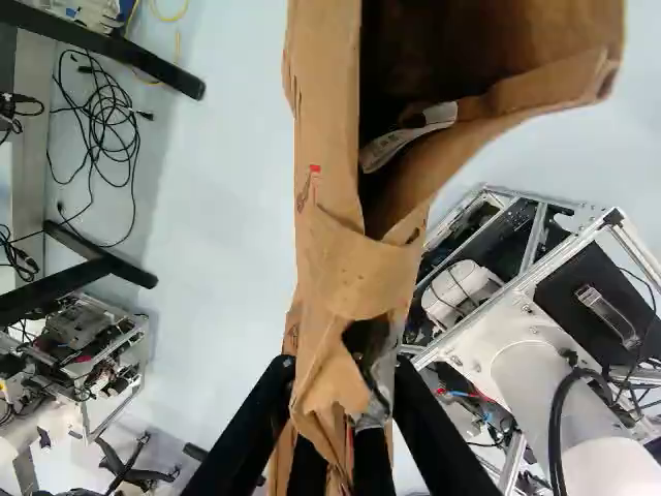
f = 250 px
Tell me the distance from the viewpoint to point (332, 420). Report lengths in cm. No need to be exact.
I'd say 10 centimetres.
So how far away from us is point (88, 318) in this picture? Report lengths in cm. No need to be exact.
Point (88, 318) sits about 110 centimetres away.
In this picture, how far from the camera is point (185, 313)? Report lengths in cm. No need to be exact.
Depth: 124 centimetres.
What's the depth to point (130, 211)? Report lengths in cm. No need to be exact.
107 centimetres.
